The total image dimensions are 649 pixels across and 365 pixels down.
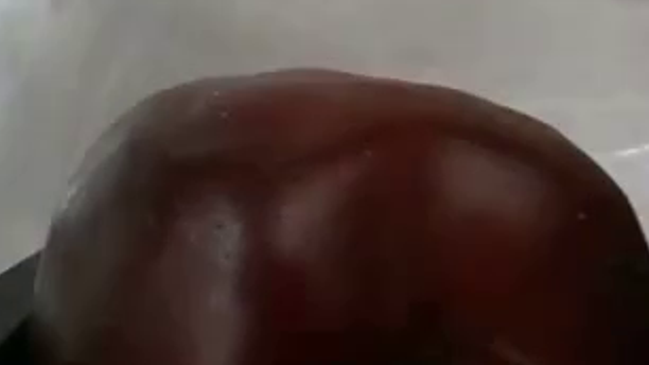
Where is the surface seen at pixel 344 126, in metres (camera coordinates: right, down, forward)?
(0.002, -0.005, 0.065)

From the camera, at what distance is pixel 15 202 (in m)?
0.146

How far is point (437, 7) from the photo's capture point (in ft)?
0.646

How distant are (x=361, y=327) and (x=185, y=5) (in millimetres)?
117

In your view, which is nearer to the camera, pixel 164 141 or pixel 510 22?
pixel 164 141

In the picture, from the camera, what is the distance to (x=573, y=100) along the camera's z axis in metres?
0.229

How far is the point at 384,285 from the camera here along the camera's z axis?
0.064m

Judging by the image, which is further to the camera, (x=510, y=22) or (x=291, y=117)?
(x=510, y=22)

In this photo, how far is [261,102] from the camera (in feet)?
0.227

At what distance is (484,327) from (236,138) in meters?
0.029

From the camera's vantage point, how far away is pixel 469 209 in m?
0.066

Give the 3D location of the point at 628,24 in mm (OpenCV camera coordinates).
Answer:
(100, -53, 238)

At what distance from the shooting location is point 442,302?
0.065 m

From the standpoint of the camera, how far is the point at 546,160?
7.2cm

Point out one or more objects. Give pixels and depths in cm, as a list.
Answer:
- dark red round fruit (344,281): 6.2 cm
